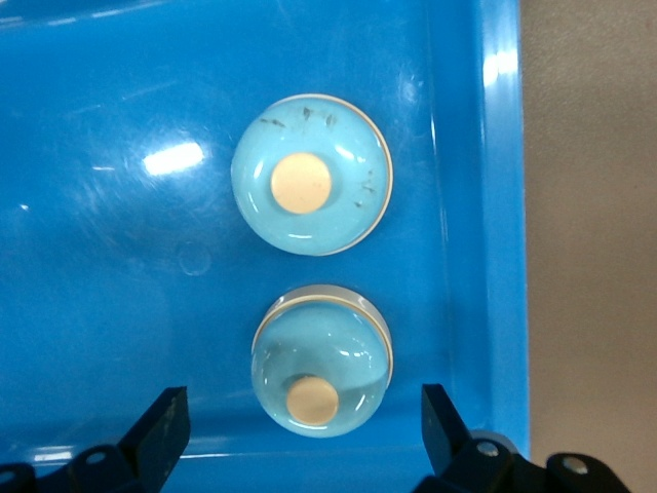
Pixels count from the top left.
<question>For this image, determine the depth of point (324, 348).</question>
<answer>Roughly 15.3 centimetres from the viewpoint.</answer>
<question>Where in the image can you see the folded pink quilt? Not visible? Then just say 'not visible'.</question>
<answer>not visible</answer>
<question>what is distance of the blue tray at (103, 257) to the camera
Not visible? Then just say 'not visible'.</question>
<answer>Looks like 18.8 centimetres.</answer>
